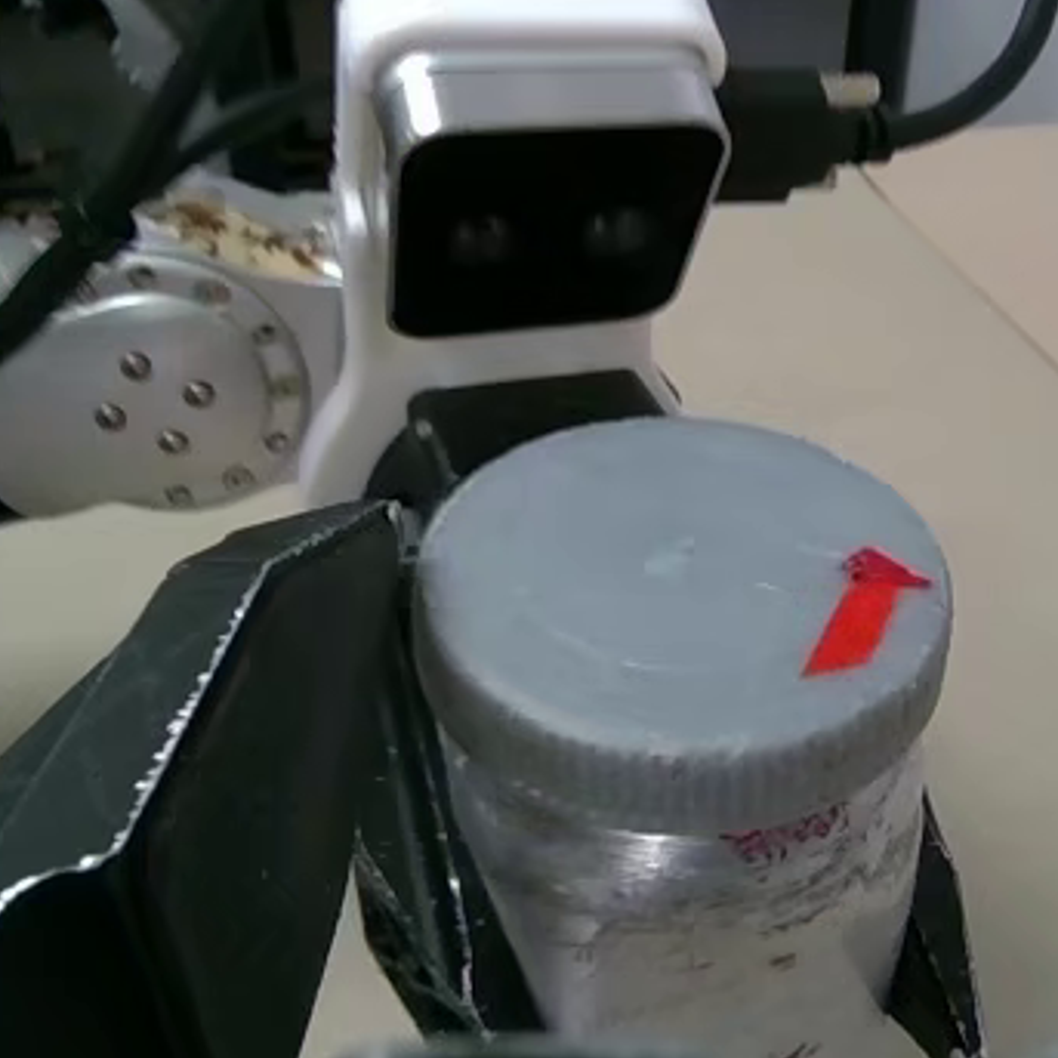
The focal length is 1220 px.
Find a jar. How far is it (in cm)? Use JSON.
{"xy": [677, 735], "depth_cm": 8.8}
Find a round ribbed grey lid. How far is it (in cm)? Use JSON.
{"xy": [627, 590], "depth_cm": 10.2}
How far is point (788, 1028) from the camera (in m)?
0.10
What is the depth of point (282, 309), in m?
0.22
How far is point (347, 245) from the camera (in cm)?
15.9
